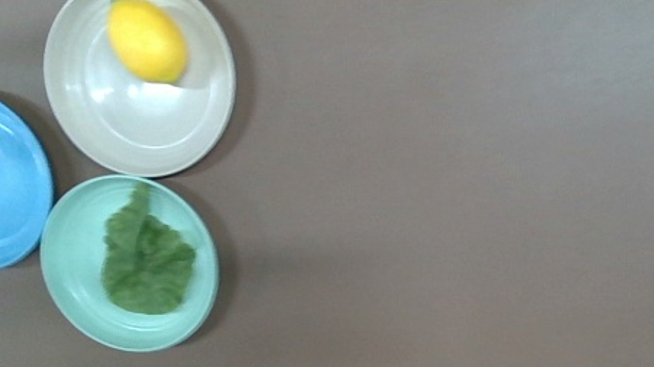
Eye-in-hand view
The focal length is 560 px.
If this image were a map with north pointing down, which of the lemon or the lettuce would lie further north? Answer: the lettuce
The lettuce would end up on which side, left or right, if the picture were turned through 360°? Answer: left
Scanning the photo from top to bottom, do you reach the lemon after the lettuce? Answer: no
